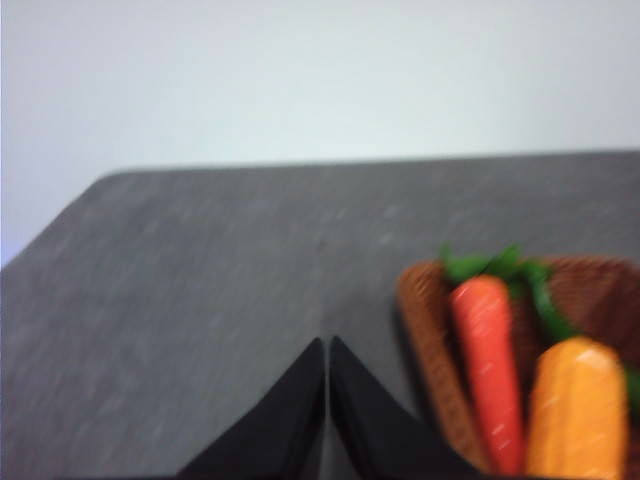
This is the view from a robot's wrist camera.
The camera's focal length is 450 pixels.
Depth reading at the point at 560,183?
0.660 m
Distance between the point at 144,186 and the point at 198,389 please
0.449 m
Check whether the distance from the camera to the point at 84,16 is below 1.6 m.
Yes
